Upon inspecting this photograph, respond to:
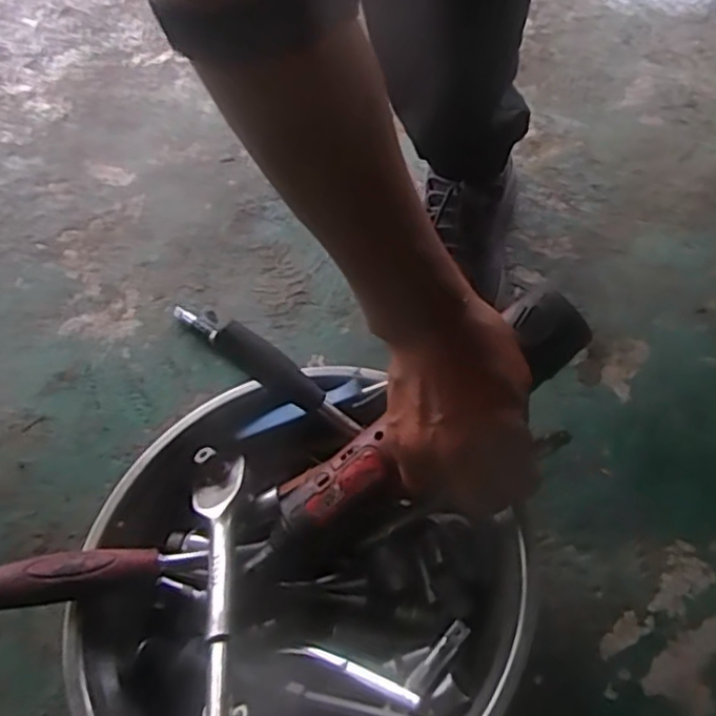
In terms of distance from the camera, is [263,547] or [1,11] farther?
[1,11]

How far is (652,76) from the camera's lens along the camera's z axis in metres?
0.771

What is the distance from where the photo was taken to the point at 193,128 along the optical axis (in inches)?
32.87

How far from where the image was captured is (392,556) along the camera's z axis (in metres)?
0.452

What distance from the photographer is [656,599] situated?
0.450 m

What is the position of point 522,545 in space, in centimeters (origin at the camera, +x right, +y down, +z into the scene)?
(10.2, 11.3, 41.5)

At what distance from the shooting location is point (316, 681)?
0.415m

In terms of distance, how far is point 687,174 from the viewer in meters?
0.678

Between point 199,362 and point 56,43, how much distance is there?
62.7 cm

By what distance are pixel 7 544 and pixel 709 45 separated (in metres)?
0.922

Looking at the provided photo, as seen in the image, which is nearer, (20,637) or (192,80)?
(20,637)

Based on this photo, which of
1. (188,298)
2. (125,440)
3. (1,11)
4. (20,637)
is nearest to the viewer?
(20,637)

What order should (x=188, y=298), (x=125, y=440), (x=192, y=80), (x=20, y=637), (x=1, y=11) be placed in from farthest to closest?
(x=1, y=11) > (x=192, y=80) > (x=188, y=298) > (x=125, y=440) > (x=20, y=637)

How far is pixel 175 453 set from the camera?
487mm

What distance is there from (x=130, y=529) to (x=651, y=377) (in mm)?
403

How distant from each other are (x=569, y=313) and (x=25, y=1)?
1.009 metres

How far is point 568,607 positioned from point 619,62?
0.667 meters

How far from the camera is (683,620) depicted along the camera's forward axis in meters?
0.441

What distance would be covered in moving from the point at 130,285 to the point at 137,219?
0.102 m

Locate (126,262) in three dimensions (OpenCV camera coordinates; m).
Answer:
(-0.227, -0.099, 0.704)

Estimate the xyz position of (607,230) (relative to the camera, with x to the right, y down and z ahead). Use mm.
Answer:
(249, -127, 639)

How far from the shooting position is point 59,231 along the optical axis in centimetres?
73.8

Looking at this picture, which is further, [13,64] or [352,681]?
[13,64]
